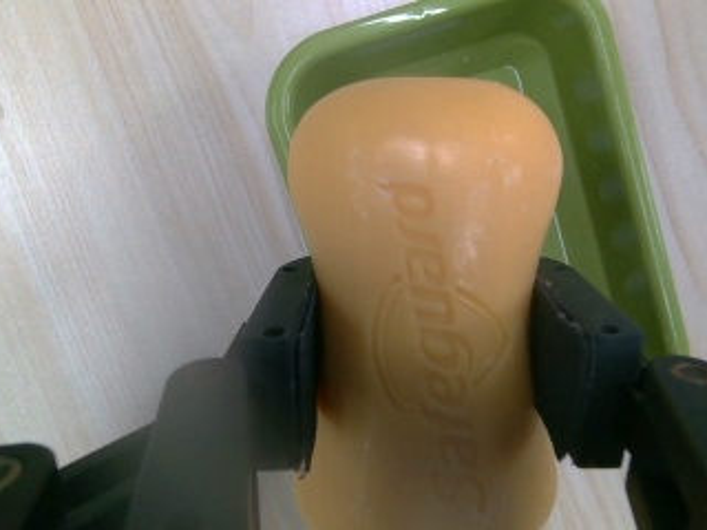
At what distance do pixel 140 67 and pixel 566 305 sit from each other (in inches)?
6.00

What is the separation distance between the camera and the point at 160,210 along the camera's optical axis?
166 mm

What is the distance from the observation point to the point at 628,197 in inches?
4.99

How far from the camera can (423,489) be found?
77 millimetres

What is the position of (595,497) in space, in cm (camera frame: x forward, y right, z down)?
(17.0, 8.8, 8.5)

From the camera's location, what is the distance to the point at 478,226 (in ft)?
0.225

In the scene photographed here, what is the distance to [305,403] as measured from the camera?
7.4cm

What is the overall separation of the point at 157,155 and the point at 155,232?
0.026 m

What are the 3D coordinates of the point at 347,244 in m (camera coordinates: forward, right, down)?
(0.072, -0.001, -0.003)

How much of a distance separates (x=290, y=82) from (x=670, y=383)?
107mm

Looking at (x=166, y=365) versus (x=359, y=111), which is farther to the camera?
(x=166, y=365)

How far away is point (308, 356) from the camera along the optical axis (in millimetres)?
75

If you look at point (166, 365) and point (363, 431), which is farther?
point (166, 365)

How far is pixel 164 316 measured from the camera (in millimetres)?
170

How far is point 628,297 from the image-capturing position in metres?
0.139

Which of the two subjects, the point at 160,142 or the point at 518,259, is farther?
the point at 160,142

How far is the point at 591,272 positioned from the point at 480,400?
0.308 ft

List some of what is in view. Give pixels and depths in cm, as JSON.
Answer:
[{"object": "orange soap", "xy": [425, 241], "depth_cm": 6.9}, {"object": "green dish", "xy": [637, 255], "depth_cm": 13.0}]
